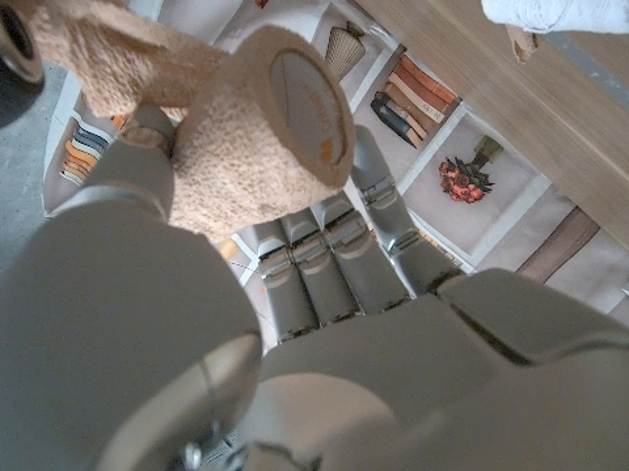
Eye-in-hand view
Input: Estimate the distance from the camera to the point at column 39, row 186. Measure in cm. Answer in JSON.
Output: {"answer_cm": 99.8}
Input: Does the point at column 380, row 276 lie farther from the camera than the point at column 3, row 175? Answer in JSON.
Output: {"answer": false}
Input: What depth does the camera see the point at column 367, row 194 at (cm)? Answer in JSON.
Output: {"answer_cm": 13.3}
Input: I'd like the distance from the camera to the point at column 5, row 209. Measure in cm. Answer in JSON.
Output: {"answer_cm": 95.1}
